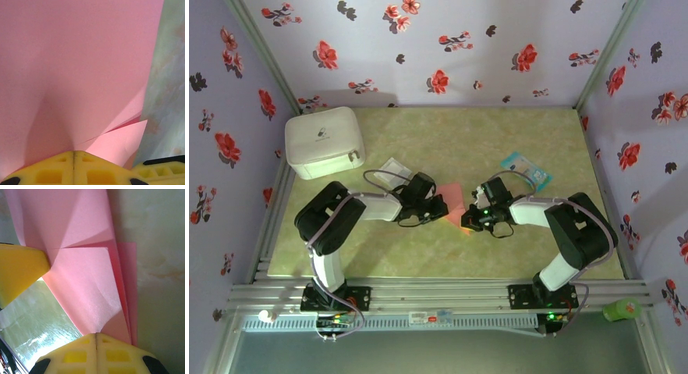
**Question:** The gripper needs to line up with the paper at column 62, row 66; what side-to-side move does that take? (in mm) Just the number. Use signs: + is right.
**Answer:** -5

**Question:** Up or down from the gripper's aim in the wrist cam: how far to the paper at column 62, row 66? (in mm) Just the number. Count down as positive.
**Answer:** -46

